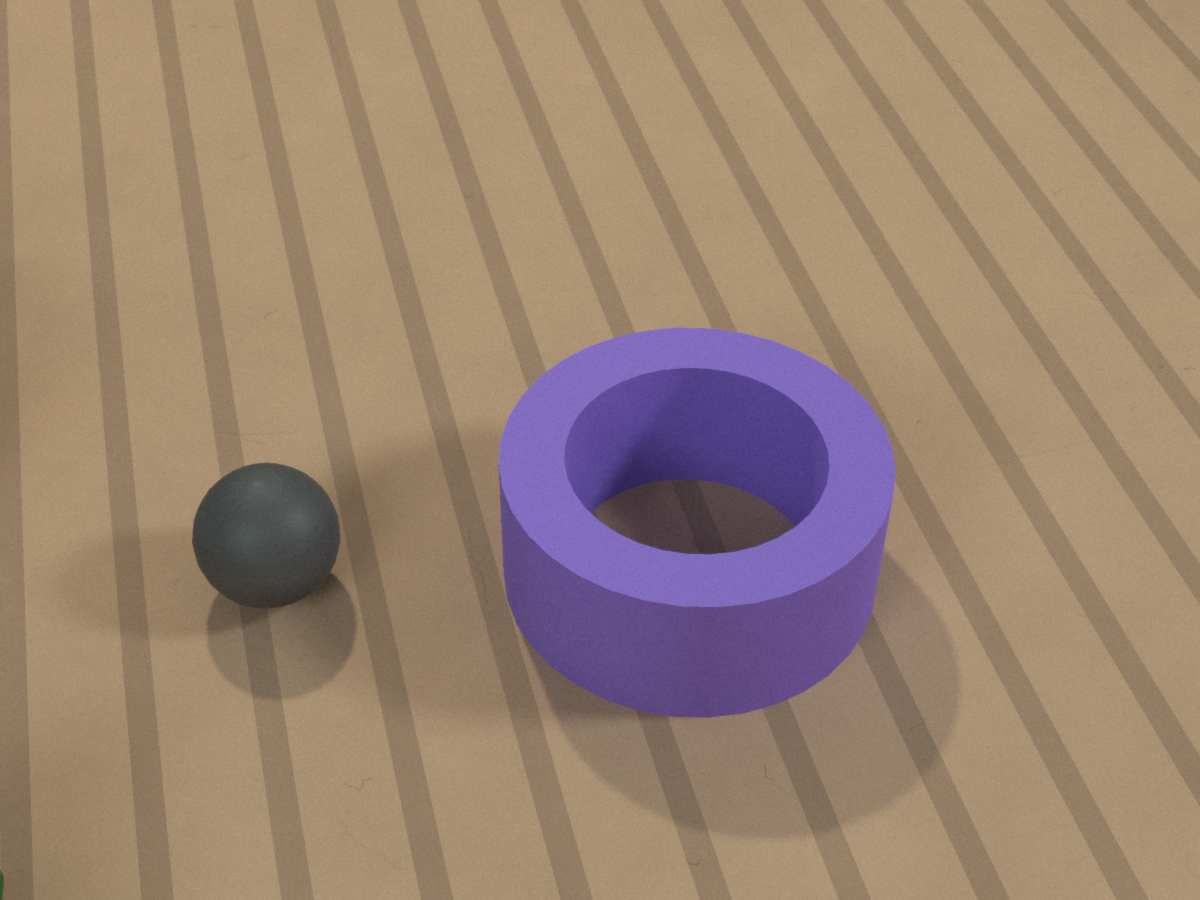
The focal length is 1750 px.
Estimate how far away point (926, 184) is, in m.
0.677
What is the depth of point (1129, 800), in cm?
47.5
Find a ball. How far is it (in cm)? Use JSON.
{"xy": [266, 535], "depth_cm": 49.2}
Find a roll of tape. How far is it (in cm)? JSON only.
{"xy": [682, 604], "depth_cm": 46.1}
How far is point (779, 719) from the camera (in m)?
0.494
